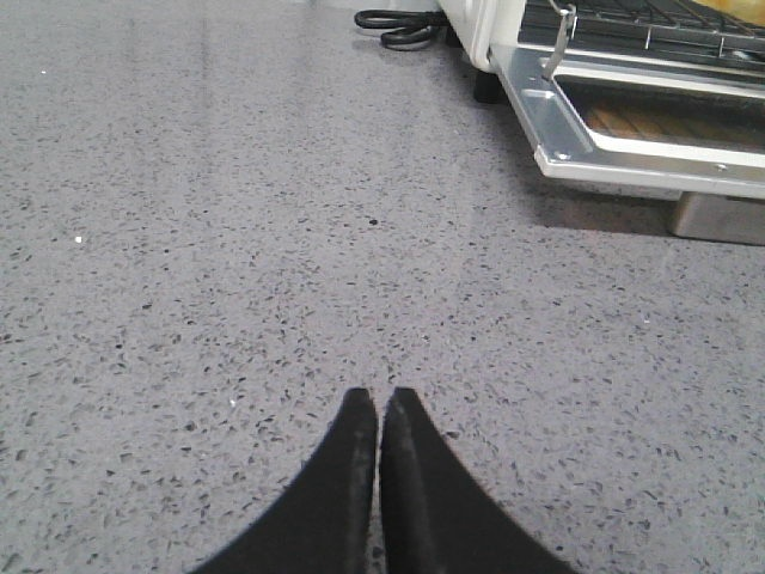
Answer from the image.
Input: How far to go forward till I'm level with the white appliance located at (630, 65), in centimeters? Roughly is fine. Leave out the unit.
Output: 29
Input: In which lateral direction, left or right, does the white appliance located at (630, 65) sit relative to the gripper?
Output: right
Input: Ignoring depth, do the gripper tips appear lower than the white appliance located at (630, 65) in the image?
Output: yes
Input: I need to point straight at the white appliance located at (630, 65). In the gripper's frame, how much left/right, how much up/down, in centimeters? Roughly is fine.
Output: right: 16, up: 6
